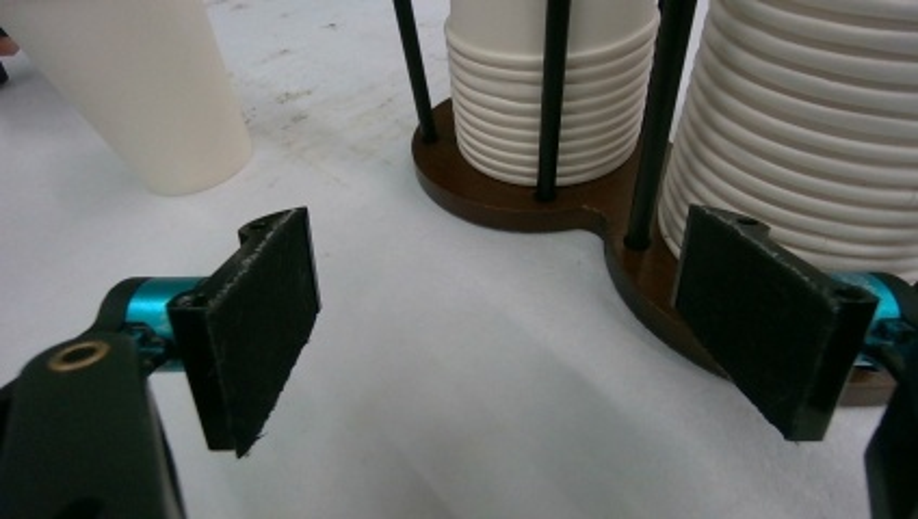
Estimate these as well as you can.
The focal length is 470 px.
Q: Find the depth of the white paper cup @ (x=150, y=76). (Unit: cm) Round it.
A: 18 centimeters, roughly.
